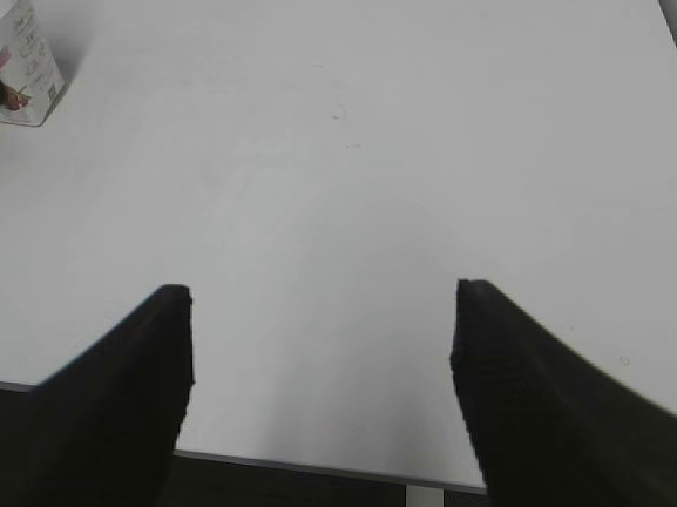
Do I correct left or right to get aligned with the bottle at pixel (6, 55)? Left.
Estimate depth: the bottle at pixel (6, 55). 39.3 centimeters.
